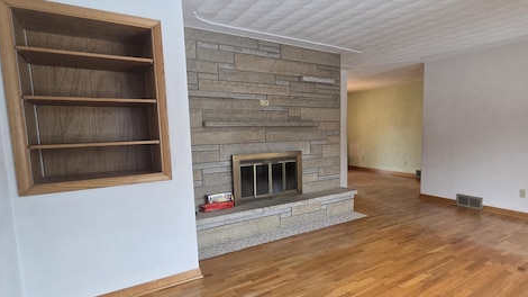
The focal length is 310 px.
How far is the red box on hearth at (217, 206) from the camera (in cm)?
329.7
